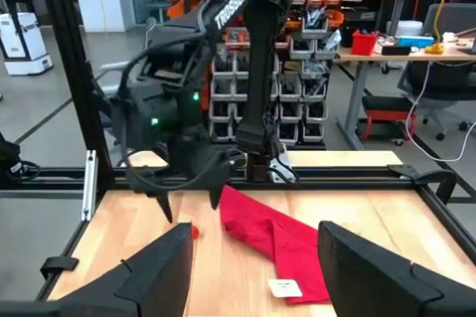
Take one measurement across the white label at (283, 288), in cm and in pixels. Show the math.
Real size ~ 4.8 cm
Opposite edges: (270, 288), (299, 288)
Size in the image = 299 - 270 = 29 px
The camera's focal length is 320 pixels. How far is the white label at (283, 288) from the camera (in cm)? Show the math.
Depth = focal length * real size / size in the image = 320 * 4.8 / 29 = 53.0 cm
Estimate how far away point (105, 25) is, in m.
4.705
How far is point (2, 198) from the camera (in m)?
2.122
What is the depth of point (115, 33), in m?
4.877
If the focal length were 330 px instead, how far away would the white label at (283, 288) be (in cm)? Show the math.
Depth = focal length * real size / size in the image = 330 * 4.8 / 29 = 54.6 cm
